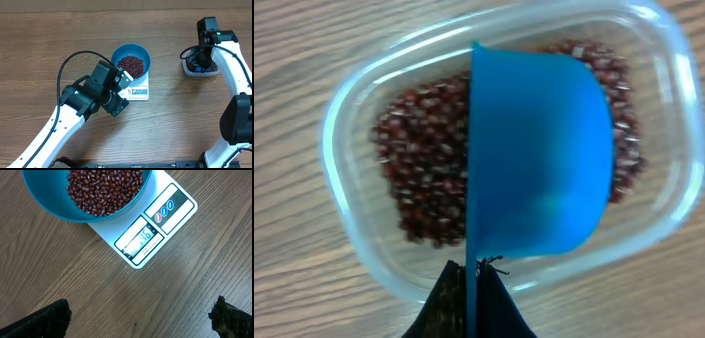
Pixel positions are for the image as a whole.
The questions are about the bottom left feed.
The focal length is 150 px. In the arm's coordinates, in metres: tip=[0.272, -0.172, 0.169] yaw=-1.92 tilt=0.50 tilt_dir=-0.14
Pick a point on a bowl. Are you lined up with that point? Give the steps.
Bowl: pixel (50, 204)
Spot straight below the gripper: (154, 276)
Offset right in the image ≈ -0.132 m
Offset up in the image ≈ 0.100 m
Image right, in the arm's axes = (cos(yaw), sin(yaw)) = (cos(-1.92), sin(-1.92)) = (-0.342, -0.940)
Image up, in the arm's axes = (-sin(yaw), cos(yaw)) = (0.940, -0.342)
Move = offset right × image right + offset up × image up = -0.132 × (-0.342, -0.940) + 0.100 × (0.940, -0.342) = (0.139, 0.090) m
New position = tip + move = (0.272, -0.172) + (0.139, 0.090) = (0.411, -0.082) m
Distance to move = √(0.139² + 0.090²) = 0.166 m
Lined up (within 0.02 m)? 0.166 ≥ 0.02, so no
